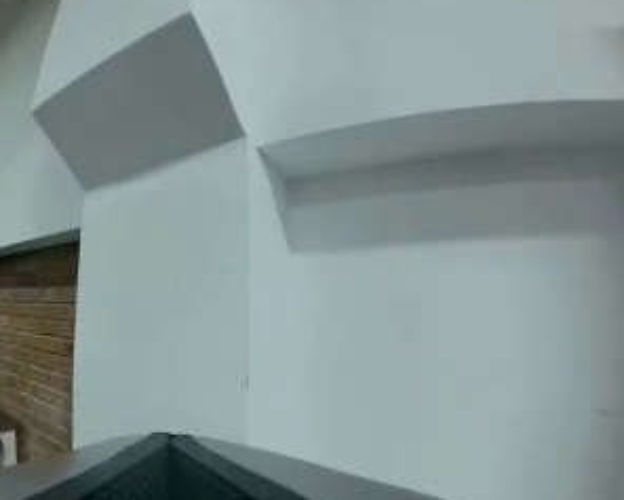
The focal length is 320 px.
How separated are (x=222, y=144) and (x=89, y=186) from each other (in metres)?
0.35

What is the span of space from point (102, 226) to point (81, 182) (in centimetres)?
14.1

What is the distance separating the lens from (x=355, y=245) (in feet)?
2.05

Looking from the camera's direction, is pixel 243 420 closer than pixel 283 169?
Yes

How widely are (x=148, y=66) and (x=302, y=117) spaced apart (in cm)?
26.4

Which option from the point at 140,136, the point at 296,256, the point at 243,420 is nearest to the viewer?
the point at 243,420

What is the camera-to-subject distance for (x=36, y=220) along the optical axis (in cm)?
71.4

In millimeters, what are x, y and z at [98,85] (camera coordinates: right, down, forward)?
(-353, -311, 448)

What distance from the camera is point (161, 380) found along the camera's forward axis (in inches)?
18.18

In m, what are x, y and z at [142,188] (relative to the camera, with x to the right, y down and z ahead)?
(-0.314, -0.125, 0.544)

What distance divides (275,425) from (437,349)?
30.4 centimetres

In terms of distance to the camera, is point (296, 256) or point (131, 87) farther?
point (296, 256)

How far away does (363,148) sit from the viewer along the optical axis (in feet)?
1.87

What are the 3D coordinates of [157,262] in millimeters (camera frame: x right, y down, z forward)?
(-264, 20, 507)

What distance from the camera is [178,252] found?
1.637ft

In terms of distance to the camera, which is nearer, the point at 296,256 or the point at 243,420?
the point at 243,420

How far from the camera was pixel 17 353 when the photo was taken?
0.83 meters

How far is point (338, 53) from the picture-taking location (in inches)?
20.27

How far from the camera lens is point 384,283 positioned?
23.61 inches

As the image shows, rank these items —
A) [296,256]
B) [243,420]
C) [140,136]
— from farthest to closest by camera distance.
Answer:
[296,256]
[140,136]
[243,420]

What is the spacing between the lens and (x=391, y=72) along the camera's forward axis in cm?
48.9

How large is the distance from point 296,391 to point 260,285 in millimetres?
247

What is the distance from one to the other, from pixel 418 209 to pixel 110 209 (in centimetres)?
59.5
